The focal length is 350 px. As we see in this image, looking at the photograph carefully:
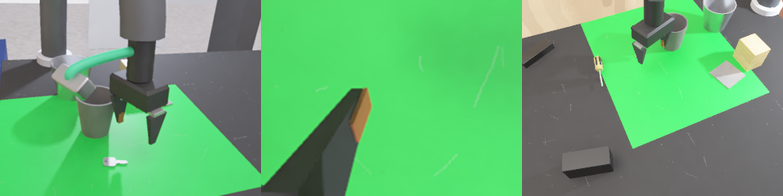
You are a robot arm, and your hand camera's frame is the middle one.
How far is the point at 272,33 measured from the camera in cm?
20.1

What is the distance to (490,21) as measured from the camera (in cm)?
16.3

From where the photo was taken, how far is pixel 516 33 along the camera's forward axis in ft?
0.538

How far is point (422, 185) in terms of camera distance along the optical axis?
27.2cm

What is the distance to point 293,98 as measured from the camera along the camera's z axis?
0.233 metres
